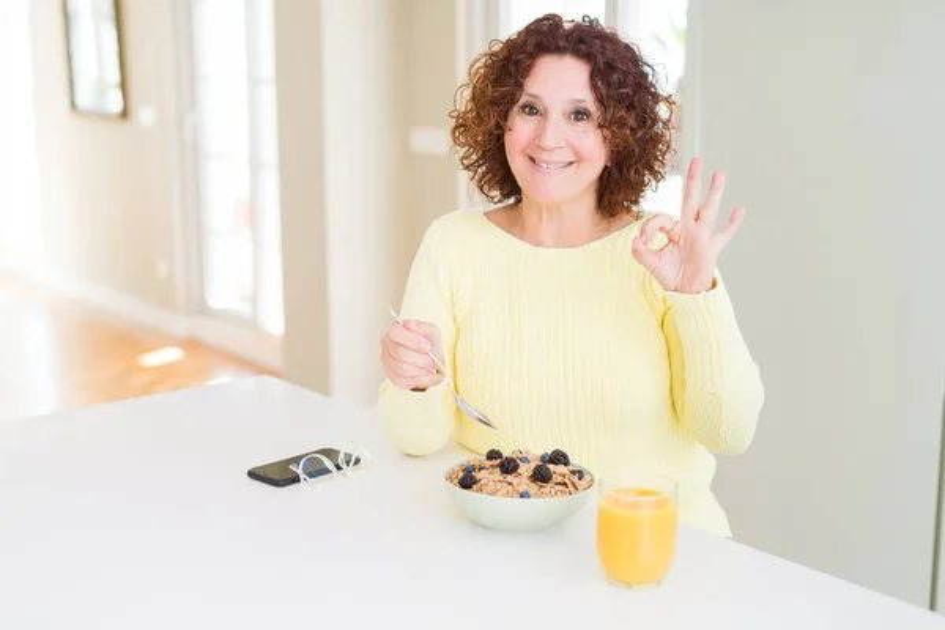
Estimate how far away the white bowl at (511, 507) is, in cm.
127.5
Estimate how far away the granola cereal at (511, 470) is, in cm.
132.7
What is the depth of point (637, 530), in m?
1.164
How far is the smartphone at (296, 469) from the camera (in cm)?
149.9
